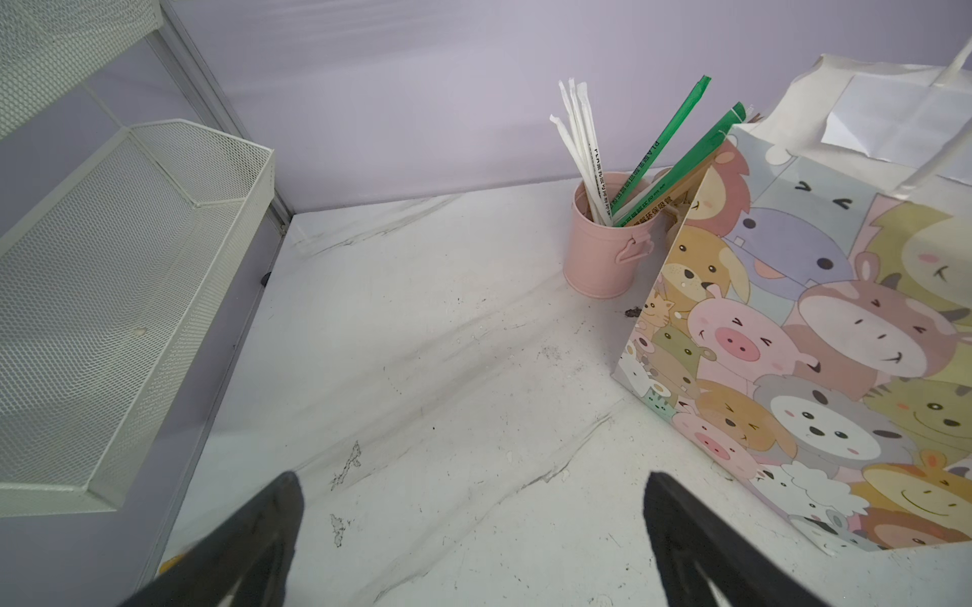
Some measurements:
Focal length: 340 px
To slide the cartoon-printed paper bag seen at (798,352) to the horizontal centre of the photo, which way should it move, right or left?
left
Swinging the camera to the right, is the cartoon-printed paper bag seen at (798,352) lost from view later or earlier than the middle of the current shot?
later
